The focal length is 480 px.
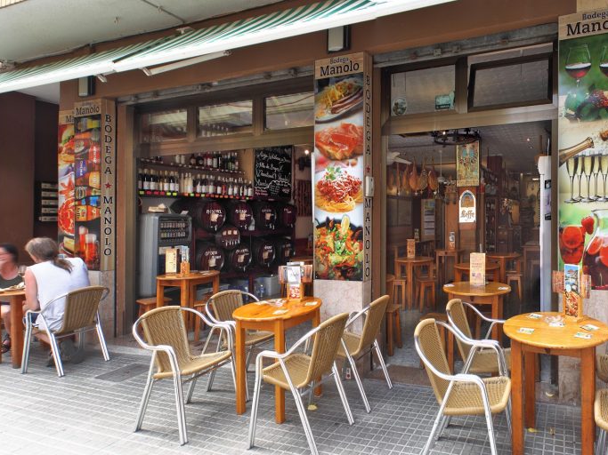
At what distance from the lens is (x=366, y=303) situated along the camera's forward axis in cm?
489

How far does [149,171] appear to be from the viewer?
790 cm

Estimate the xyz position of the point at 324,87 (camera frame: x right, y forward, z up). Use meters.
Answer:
(0.21, 5.00, 1.46)

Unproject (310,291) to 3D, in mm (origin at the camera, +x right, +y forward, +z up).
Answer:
(116, 8898, -1178)

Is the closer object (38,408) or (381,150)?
(38,408)

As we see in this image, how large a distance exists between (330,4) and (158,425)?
3746 mm

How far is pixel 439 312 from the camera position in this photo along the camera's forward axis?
6250mm

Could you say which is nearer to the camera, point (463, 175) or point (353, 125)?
point (353, 125)

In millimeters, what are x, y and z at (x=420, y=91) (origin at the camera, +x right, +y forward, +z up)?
(1220, 5022, 1420)

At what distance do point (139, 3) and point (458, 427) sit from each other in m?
5.15

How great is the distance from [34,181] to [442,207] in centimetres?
650

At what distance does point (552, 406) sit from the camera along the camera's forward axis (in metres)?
4.03

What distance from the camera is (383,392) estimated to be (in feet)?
14.7

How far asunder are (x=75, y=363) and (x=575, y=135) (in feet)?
18.6

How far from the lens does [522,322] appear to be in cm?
358

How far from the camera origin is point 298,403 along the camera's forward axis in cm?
320

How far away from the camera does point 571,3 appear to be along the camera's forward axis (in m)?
3.98

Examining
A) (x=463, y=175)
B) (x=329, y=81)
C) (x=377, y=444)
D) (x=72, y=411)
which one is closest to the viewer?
(x=377, y=444)

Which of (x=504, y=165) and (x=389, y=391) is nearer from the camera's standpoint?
(x=389, y=391)

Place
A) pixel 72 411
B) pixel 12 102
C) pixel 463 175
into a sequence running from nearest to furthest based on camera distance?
1. pixel 72 411
2. pixel 463 175
3. pixel 12 102

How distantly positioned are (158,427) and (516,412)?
2.63 m

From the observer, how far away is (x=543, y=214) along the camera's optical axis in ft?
15.7

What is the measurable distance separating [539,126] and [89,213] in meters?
5.63
